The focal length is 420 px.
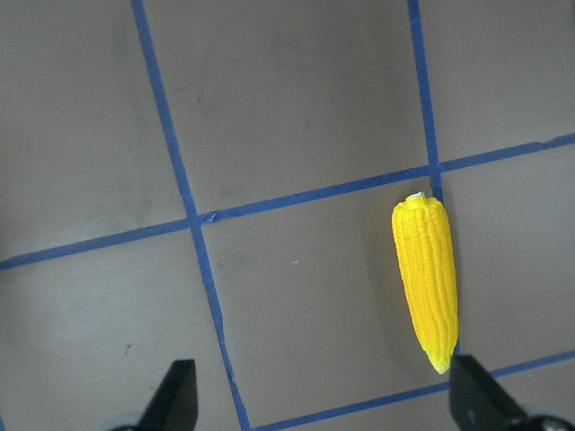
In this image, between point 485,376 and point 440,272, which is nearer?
point 485,376

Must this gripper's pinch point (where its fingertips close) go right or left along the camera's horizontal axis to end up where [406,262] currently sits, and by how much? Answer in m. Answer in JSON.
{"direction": "right", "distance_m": 0.098}

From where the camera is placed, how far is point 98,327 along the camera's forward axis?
16.33 inches

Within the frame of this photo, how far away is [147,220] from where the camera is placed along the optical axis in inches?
15.58

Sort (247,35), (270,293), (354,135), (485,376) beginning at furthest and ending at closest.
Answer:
(270,293) > (354,135) > (247,35) > (485,376)

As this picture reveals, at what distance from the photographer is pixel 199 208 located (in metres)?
0.40

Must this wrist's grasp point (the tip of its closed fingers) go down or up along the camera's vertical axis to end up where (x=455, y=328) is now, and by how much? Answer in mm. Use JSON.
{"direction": "down", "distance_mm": 52}

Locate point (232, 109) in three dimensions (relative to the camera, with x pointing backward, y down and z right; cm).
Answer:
(-38.0, -9.6, -5.2)

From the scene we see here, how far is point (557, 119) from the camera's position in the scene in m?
0.41

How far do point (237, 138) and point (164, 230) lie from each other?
112mm

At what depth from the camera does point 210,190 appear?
39.5 cm

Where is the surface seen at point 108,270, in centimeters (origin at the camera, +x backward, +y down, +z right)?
(-40.3, 5.3, -17.5)

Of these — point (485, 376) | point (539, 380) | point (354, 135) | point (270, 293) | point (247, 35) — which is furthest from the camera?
point (539, 380)

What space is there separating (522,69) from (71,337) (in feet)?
1.67

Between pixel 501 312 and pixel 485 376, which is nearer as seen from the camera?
pixel 485 376

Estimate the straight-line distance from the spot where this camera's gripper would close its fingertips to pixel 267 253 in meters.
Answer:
0.26

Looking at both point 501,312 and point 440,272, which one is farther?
point 501,312

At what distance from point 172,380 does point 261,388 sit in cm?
34.2

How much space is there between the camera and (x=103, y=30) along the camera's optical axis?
0.36m

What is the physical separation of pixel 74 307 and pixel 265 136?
0.25 m

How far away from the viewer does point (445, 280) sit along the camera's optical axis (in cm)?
38.8

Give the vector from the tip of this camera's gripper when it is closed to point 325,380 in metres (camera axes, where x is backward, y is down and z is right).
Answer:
(-0.288, 0.119, 0.027)

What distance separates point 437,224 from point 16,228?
15.20 inches

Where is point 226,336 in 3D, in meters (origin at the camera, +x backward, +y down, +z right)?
(-0.428, 0.124, -0.064)

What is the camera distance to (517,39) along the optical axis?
38.6cm

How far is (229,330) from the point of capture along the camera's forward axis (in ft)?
1.40

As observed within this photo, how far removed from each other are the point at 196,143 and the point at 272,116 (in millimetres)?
74
